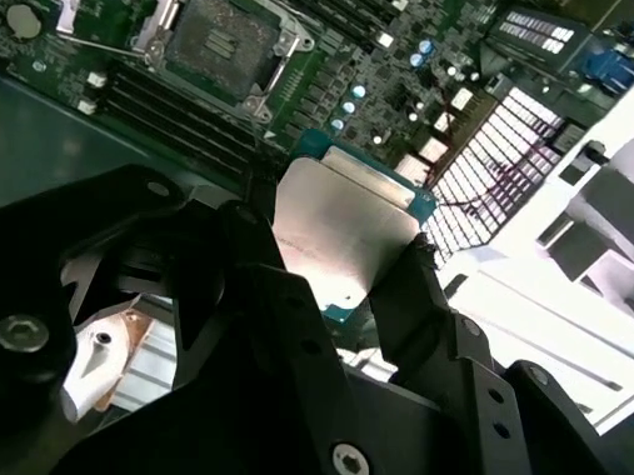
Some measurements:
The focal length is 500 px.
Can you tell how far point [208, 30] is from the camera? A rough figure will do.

12 inches

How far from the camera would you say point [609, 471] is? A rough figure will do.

3 inches

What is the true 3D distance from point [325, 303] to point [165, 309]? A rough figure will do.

13 inches

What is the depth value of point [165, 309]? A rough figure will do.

18 inches

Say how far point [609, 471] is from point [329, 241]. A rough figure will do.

3 inches

